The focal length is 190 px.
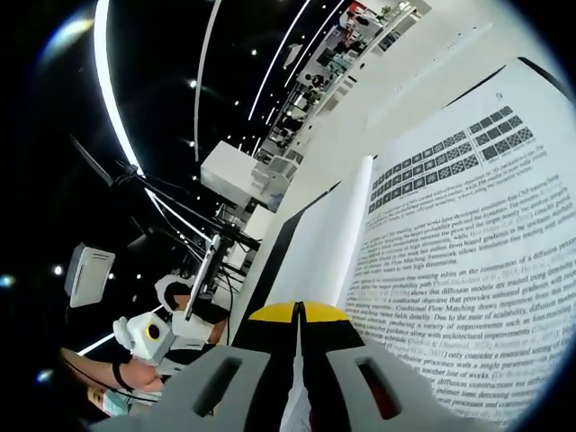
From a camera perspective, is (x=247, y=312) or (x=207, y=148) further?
(x=207, y=148)

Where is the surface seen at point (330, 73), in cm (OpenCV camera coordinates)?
(98.6, -411.5, 409.2)

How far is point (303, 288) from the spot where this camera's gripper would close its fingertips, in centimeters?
5.4

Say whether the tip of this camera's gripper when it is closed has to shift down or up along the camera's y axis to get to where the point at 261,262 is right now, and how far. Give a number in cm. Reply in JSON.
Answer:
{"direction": "down", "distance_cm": 4.4}

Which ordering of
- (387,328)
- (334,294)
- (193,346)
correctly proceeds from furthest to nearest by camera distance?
(193,346) > (334,294) > (387,328)

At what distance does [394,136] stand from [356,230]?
12.0 centimetres

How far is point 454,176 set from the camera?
73 millimetres

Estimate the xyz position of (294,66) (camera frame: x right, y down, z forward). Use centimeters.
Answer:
(-2.4, -457.5, 427.9)

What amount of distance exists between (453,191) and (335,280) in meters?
0.100

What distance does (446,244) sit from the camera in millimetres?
64

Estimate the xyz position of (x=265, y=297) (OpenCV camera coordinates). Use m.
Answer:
(-0.047, 0.124, 0.284)

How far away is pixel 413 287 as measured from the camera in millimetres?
70

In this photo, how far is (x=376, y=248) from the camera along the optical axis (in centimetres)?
10.7

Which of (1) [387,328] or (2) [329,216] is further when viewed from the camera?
(2) [329,216]

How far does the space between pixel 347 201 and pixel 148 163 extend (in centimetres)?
385.1

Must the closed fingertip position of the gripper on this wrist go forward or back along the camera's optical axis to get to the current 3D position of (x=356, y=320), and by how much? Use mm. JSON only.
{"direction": "back", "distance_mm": 35}

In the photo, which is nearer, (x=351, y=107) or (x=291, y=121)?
(x=351, y=107)

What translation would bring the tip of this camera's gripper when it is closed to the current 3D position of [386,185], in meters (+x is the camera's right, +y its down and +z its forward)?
(0.064, -0.087, 0.003)

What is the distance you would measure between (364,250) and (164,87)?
3.340m

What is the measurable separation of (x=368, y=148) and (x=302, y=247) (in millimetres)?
157

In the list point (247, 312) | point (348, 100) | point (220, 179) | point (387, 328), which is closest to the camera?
point (387, 328)

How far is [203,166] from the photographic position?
4.165 metres

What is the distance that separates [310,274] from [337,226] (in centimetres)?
5.4

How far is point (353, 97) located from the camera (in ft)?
1.689

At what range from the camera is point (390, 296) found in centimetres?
8.0

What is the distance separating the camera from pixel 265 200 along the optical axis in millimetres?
4277

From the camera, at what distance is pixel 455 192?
0.069 meters
